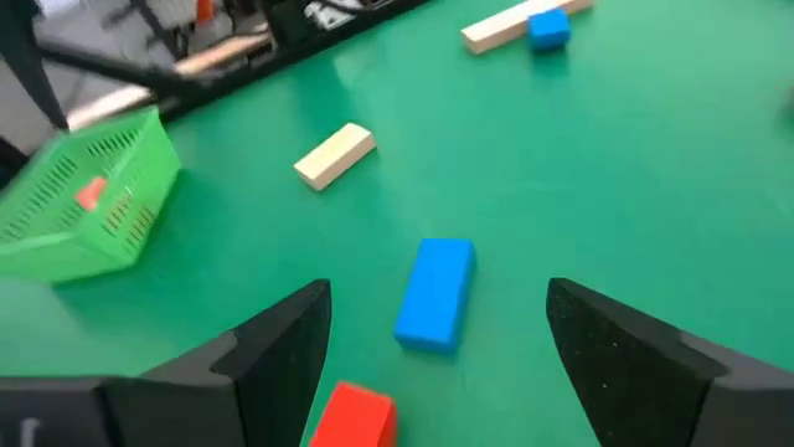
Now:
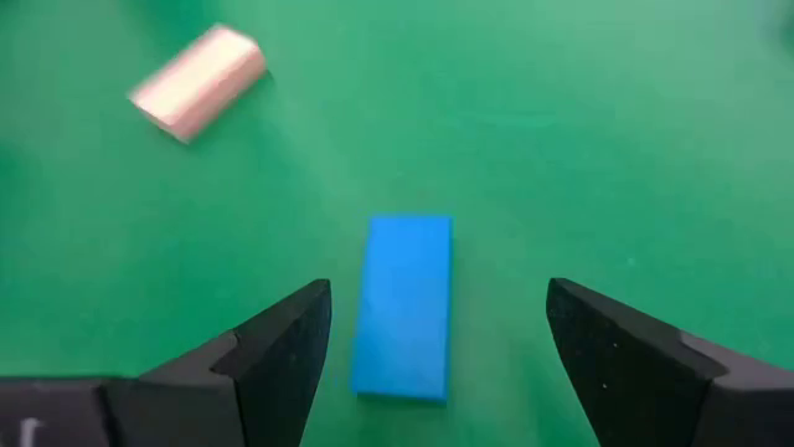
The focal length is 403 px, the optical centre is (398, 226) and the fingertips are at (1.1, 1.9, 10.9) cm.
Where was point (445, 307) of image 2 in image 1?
[457, 295]
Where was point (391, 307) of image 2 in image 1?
[423, 294]
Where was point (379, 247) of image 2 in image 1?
[421, 258]
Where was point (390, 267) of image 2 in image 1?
[426, 270]
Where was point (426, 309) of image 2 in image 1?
[444, 295]
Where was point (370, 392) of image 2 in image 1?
[403, 335]
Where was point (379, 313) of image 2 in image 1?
[413, 296]
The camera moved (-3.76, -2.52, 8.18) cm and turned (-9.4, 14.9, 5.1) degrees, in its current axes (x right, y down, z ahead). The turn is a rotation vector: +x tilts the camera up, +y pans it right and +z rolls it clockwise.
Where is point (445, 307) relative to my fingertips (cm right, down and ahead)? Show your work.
Same point in image 1: (457, 295)
Lens distortion: small
Without the rotation = (457, 295) rotated by (9.4, -14.9, -5.1) degrees = (354, 227)
Disparity in x = 354 − 445 = -91 px
Pixels from centre = 354 − 398 = -44 px
Depth = (focal length × move right − pixels from centre × move ahead) / disparity = (403 × (-3.76) − (-44) × 8.18) / (-91) = (-1515.28 − (-359.92)) / (-91) = -1155.36 / (-91) = 12.7 cm
Right of the camera = (x − centre x) × depth / focal length = (445 − 398) × 12.7 / 403 = 1.5 cm
Down from the camera = (y − centre y) × depth / focal length = (307 − 226) × 12.7 / 403 = 2.6 cm
From the fingertips = (right, down, depth) − fingertips = (1.5, 2.6, 12.7) − (1.1, 1.9, 10.9) = (0.4, 0.7, 1.8) cm
Between the fingers? maybe
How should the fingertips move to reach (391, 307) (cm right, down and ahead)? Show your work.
Same point in image 1: (423, 294)
Lens distortion: small
Without the rotation = (423, 294) rotated by (9.4, -14.9, -5.1) degrees = (320, 230)
Disparity in y = 230 − 307 = -77 px
Pixels from centre = 230 − 226 = 4 px
Depth = (focal length × move down − pixels from centre × move ahead) / disparity = (403 × (-2.52) − 4 × 8.18) / (-77) = (-1015.56 − 32.72) / (-77) = -1048.28 / (-77) = 13.6 cm
Right of the camera = (x − centre x) × depth / focal length = (391 − 398) × 13.6 / 403 = -0.2 cm
Down from the camera = (y − centre y) × depth / focal length = (307 − 226) × 13.6 / 403 = 2.7 cm
From the fingertips = (right, down, depth) − fingertips = (-0.2, 2.7, 13.6) − (1.1, 1.9, 10.9) = (-1.3, 0.8, 2.7) cm
Between the fingers? no
